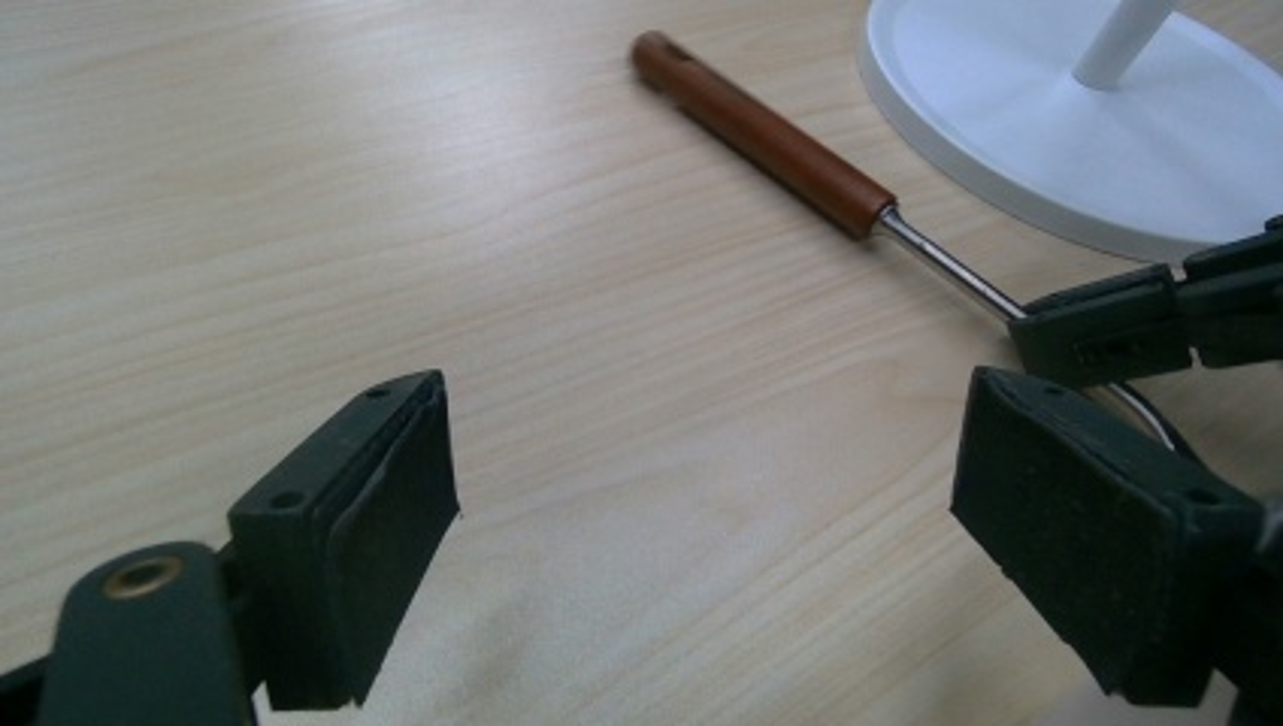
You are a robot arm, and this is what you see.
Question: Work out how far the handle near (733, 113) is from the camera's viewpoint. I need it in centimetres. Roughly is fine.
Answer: 24 centimetres

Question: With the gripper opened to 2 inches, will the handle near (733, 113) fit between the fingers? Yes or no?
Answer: Yes

